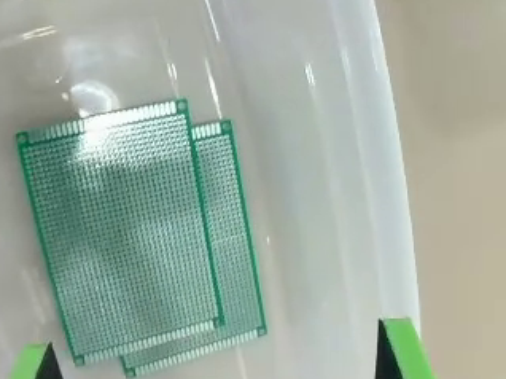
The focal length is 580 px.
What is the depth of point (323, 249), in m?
0.315
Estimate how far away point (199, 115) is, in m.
0.276
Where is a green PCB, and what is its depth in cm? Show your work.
Position in the image: (112, 179)
Endpoints: (43, 250), (202, 213)
Apparent size = √((202 − 43)² + (250 − 213)²) = 163 px
True size ≈ 8.0 cm
Distance from the camera = focal length × true size / apparent size = 580 × 8.0 / 163 = 28.5 cm
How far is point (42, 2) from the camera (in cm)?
24.4
